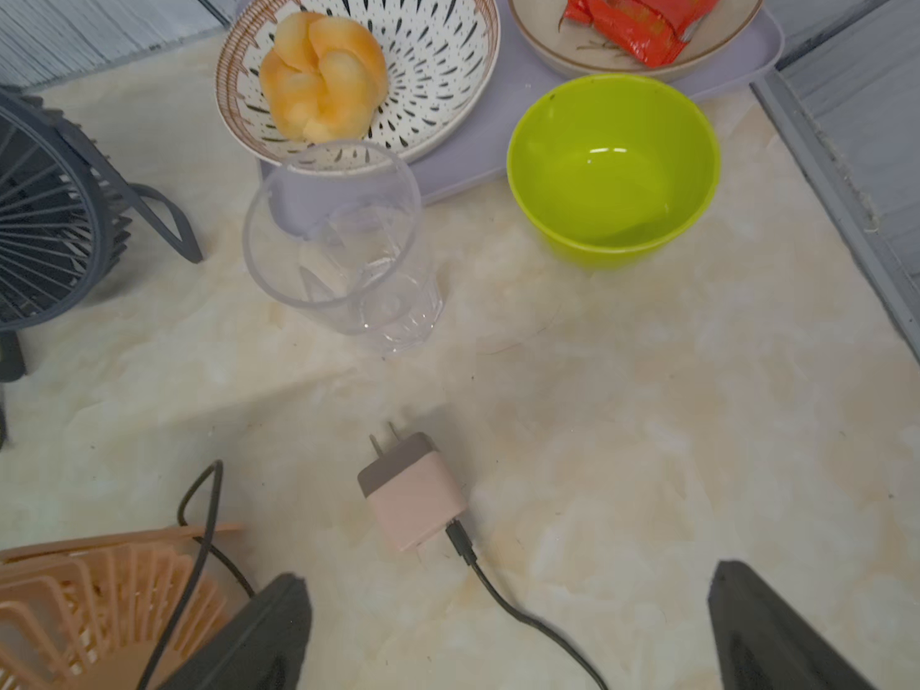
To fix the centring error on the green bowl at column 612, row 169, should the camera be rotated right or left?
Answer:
right
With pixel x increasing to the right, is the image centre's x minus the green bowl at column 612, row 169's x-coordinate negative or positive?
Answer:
negative
